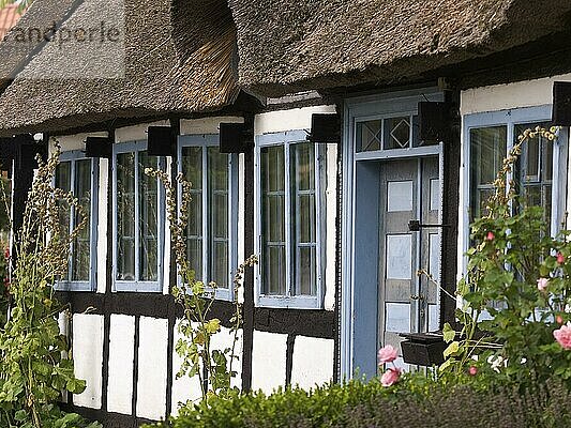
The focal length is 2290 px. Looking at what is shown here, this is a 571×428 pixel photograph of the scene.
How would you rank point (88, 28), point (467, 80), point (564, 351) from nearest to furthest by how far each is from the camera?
point (564, 351) → point (467, 80) → point (88, 28)

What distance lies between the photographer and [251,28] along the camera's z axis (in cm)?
1442

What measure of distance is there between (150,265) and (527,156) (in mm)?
6632

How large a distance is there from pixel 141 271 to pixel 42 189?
47.1 inches

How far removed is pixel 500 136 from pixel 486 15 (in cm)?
172

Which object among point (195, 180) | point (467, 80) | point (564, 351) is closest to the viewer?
point (564, 351)

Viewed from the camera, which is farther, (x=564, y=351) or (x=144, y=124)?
(x=144, y=124)

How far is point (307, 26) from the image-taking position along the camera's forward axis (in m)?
13.8

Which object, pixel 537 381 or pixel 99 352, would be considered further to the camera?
pixel 99 352

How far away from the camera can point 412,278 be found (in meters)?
14.2

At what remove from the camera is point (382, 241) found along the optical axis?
1467 cm

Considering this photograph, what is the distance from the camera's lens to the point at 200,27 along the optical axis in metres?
16.3

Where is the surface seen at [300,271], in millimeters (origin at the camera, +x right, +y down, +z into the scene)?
(101, 385, 15378)

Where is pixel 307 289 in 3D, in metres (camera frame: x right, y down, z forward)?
(0.15, 0.50, 15.27)

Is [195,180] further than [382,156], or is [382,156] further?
[195,180]

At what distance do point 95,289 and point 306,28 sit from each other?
6.43 meters

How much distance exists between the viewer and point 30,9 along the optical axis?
2321cm

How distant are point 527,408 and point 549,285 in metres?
0.84

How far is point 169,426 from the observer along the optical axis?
32.9ft

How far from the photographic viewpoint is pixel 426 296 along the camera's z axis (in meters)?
13.9

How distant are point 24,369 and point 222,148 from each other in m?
2.98

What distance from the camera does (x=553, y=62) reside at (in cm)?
1188

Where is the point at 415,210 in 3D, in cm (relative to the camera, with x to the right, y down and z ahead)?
(80, -2, 1416)
